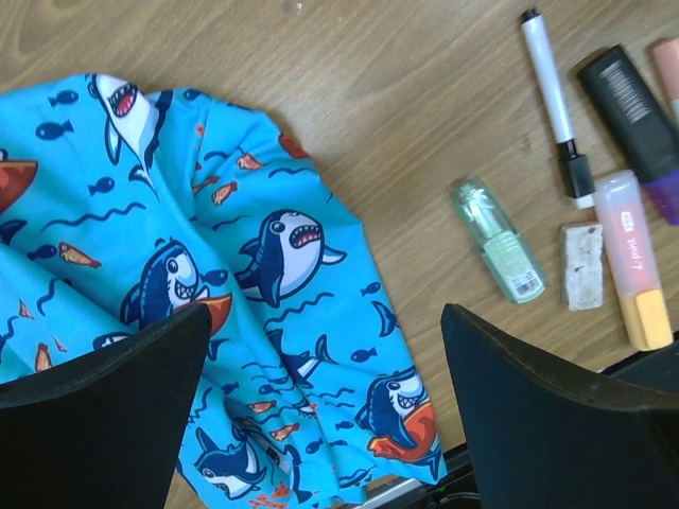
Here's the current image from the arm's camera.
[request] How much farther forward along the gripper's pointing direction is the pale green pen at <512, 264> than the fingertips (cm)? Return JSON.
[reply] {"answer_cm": 7.7}
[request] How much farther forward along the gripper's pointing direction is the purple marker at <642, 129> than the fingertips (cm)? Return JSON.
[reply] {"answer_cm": 11.2}
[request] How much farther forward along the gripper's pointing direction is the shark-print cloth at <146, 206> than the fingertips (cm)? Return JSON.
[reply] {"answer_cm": 9.0}
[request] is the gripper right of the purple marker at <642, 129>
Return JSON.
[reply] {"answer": false}
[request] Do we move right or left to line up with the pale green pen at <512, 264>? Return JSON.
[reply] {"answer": "right"}
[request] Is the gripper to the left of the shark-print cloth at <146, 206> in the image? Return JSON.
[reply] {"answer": false}
